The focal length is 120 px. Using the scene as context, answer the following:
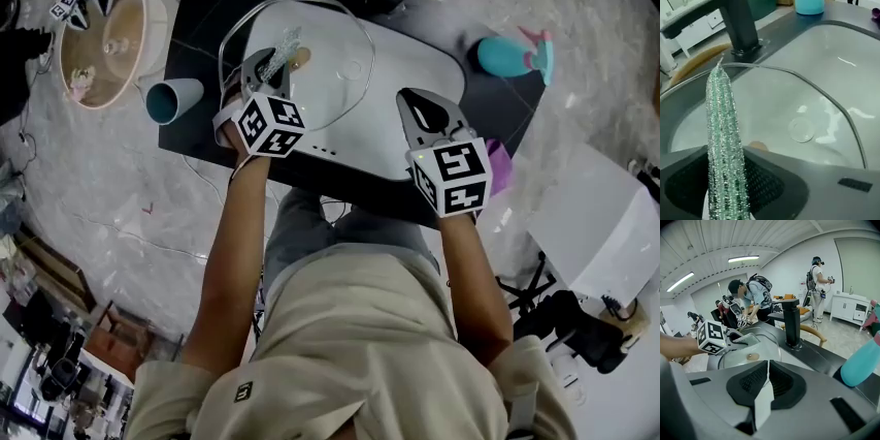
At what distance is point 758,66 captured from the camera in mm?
210

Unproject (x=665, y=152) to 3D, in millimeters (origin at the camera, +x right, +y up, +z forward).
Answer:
(-148, -75, 138)

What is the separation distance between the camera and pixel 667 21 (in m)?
1.033

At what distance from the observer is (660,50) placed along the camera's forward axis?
109.9 cm

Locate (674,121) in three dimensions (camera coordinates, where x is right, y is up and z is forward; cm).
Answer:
(-15.3, -2.7, 16.1)

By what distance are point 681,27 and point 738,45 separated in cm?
11.2

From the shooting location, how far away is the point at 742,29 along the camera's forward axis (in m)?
0.178

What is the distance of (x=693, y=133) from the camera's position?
0.553 ft

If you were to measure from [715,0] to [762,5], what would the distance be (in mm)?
2577

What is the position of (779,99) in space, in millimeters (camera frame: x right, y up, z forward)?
(16, 17, 213)

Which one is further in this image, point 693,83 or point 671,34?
point 693,83

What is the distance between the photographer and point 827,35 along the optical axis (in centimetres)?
26.6

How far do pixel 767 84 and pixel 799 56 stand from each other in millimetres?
96

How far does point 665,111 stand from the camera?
16.6cm

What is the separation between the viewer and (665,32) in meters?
0.094

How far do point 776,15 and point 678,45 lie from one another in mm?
2142

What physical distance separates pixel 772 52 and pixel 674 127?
227 millimetres

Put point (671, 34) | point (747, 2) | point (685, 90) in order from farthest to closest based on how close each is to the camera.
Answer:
point (685, 90) > point (747, 2) > point (671, 34)

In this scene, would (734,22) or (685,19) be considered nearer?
(685,19)

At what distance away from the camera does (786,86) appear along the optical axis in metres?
0.218

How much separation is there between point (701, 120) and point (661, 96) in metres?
0.114

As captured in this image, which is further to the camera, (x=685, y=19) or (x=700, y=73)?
(x=700, y=73)

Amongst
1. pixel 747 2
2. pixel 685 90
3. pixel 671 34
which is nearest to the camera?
pixel 671 34
